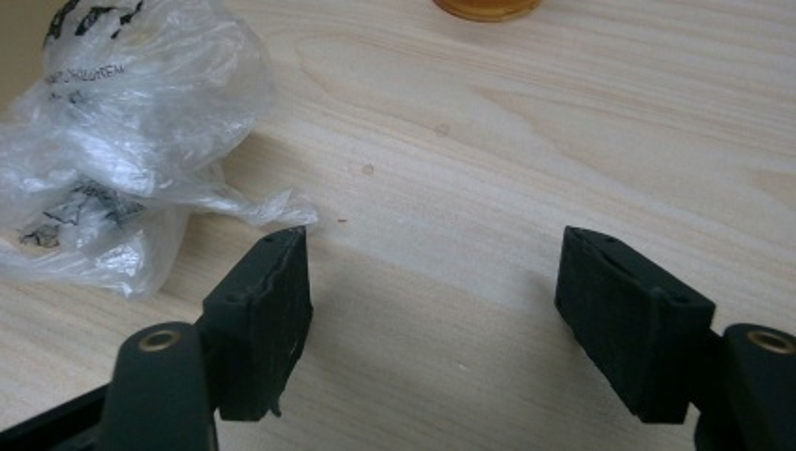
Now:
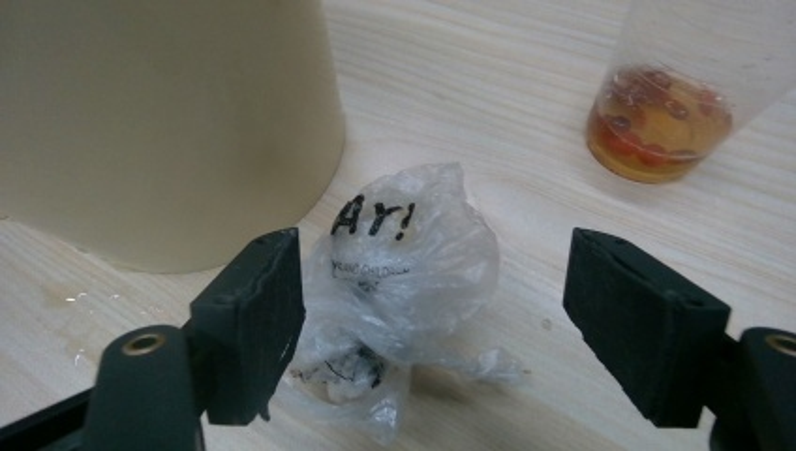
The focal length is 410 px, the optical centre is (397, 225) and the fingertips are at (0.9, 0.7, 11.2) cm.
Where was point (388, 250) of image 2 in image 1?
[100, 50]
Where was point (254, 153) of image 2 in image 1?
out of view
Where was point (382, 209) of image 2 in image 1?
[99, 9]
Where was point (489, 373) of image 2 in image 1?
[278, 216]
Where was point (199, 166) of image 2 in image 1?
out of view
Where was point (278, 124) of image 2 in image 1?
out of view
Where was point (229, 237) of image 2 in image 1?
out of view
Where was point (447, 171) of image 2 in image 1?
out of view
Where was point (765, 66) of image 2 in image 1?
out of view
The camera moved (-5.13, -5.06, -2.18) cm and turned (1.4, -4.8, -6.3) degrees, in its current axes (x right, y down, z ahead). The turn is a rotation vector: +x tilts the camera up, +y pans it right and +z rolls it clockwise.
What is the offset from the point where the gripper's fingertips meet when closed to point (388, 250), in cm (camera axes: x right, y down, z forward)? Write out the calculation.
In image 1: (100, 50)
Lens distortion: small
With the camera's turn undone = (100, 50) rotated by (-1.4, 4.8, 6.3) degrees = (171, 43)
Shift in x = 171 - 388 = -217 px
Pixels from centre = 171 - 397 = -226 px
Depth = (focal length * move right - pixels from centre * move ahead) / shift = (410 * (-5.13) - (-226) * (-2.18)) / (-217) = (-2103.3 - 492.68) / (-217) = -2595.98 / (-217) = 12.0 cm
Right of the camera = (x - centre x) * depth / focal length = (388 - 397) * 12.0 / 410 = -0.3 cm
Down from the camera = (y - centre y) * depth / focal length = (250 - 225) * 12.0 / 410 = 0.7 cm
From the fingertips = (right, down, depth) - fingertips = (-0.3, 0.7, 12.0) - (0.9, 0.7, 11.2) = (-1.2, 0.0, 0.8) cm
Between the fingers? maybe
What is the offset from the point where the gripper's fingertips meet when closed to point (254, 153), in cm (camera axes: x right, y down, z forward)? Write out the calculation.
In image 1: out of view, so can't triangulate
Depth ≈ 13.3 cm
Right of the camera = (x - centre x) * depth / focal length = (254 - 397) * 13.3 / 410 = -4.6 cm
Down from the camera = (y - centre y) * depth / focal length = (153 - 225) * 13.3 / 410 = -2.3 cm
From the fingertips = (right, down, depth) - fingertips = (-4.6, -2.3, 13.3) - (0.9, 0.7, 11.2) = (-5.5, -3.0, 2.1) cm
Between the fingers? no
